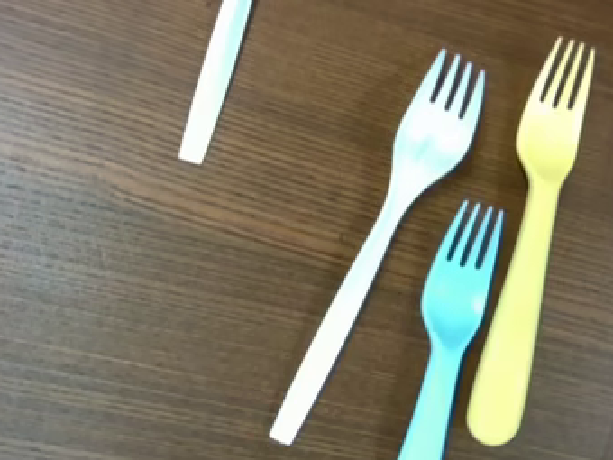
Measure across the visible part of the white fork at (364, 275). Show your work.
True size: about 16.6 cm
Edges: (281, 443), (470, 64)
Apparent size = sqrt((470 - 281)^2 + (443 - 64)^2) = 424 px
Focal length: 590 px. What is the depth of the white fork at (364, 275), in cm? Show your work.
Depth = focal length * true size / apparent size = 590 * 16.6 / 424 = 23.1 cm
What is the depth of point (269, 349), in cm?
22.4
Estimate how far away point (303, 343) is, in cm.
22.5
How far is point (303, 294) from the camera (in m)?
0.23
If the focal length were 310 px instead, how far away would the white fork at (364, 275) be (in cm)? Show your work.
Depth = focal length * true size / apparent size = 310 * 16.6 / 424 = 12.1 cm
